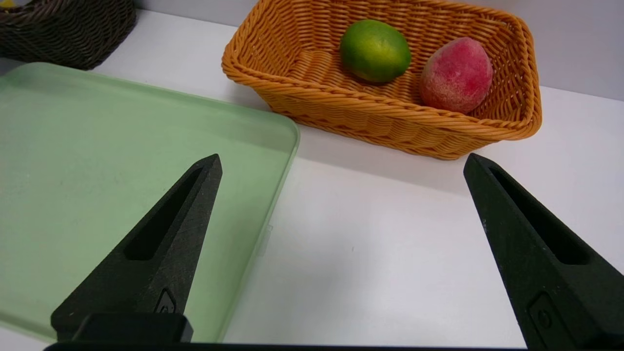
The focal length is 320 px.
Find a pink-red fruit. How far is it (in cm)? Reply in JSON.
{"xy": [456, 82], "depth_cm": 31.5}
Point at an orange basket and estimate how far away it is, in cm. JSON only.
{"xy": [280, 56], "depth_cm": 38.9}
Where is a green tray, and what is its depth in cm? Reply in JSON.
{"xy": [105, 137], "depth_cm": 35.0}
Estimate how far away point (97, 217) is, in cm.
29.8
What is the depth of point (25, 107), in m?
0.370
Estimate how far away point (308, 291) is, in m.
0.267
